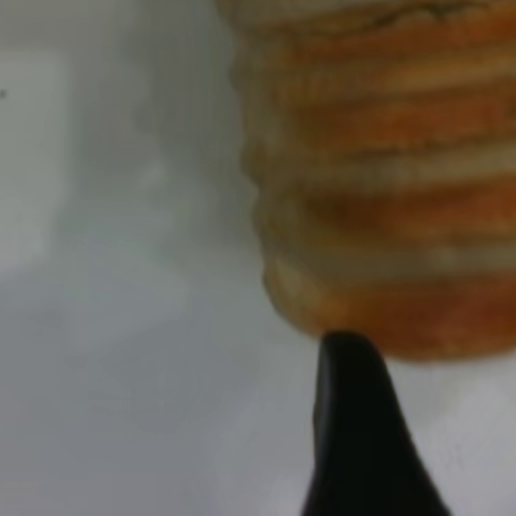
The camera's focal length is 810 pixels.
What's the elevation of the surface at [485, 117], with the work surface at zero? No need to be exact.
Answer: approx. 5 cm
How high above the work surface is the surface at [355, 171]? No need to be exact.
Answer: approx. 4 cm
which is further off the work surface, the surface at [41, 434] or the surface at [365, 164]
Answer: the surface at [365, 164]
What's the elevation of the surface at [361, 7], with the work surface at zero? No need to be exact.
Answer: approx. 4 cm
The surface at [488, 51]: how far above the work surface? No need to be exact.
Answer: approx. 5 cm
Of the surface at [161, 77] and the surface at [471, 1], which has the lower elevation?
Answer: the surface at [161, 77]
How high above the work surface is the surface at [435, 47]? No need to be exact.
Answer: approx. 5 cm
